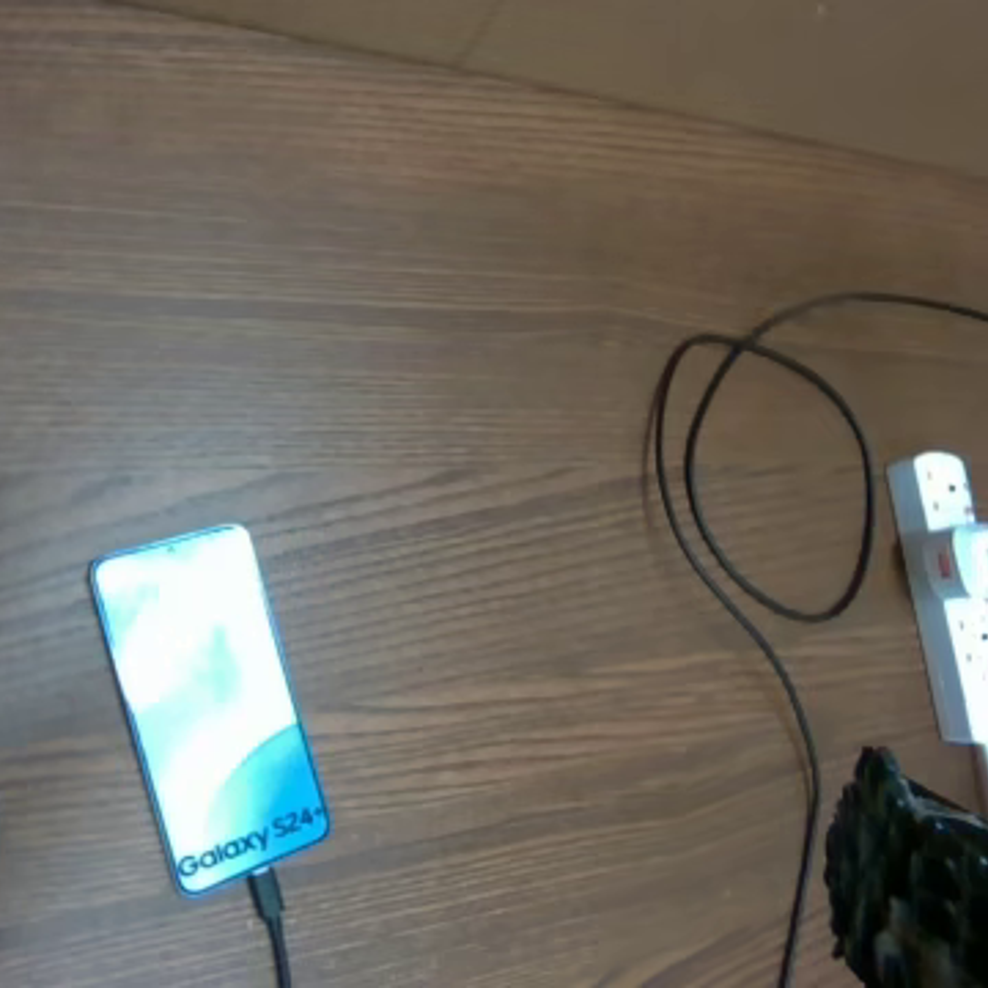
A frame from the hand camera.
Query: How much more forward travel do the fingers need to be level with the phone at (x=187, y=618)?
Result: 279 millimeters along the approach axis.
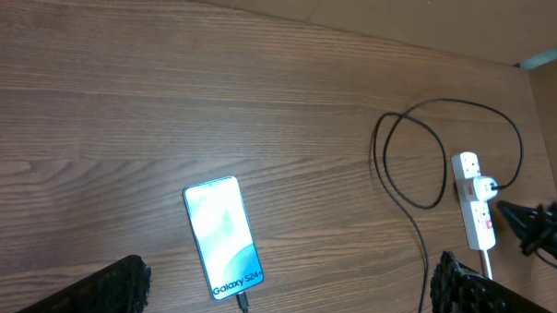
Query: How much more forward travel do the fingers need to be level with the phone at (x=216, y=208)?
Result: 279 millimeters along the approach axis.
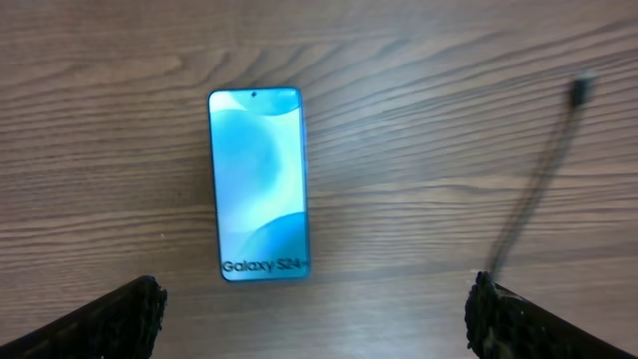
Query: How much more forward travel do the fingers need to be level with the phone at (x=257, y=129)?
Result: 178 millimeters along the approach axis.
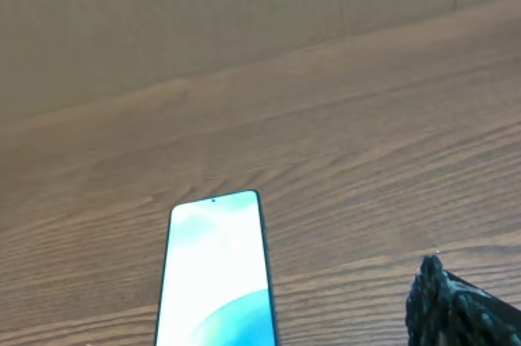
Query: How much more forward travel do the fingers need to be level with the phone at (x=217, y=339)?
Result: 108 millimeters along the approach axis.
